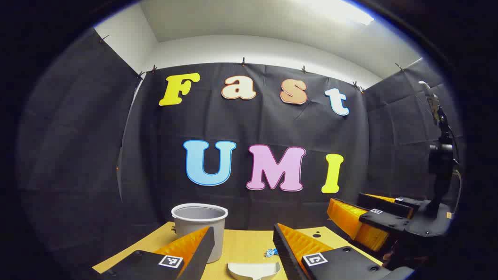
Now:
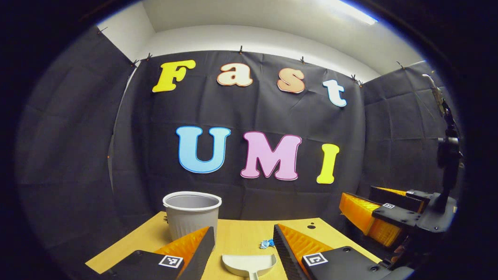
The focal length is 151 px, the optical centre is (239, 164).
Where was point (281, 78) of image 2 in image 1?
[283, 90]
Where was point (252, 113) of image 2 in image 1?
[256, 126]
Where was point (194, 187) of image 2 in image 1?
[201, 199]
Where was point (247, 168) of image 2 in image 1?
[252, 180]
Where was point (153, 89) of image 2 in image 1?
[160, 103]
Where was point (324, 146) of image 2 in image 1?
[328, 156]
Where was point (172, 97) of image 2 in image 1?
[178, 110]
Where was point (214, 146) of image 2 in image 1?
[220, 159]
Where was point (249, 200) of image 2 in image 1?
[255, 211]
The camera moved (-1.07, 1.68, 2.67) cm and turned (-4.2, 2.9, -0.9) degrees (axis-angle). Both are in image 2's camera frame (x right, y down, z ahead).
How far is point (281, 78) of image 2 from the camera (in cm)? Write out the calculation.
In image 1: (283, 90)
Lens distortion: too large to triangulate
Depth: about 80.3 cm
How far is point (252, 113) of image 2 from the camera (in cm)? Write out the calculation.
In image 1: (256, 126)
Lens distortion: too large to triangulate
Depth: about 81.9 cm
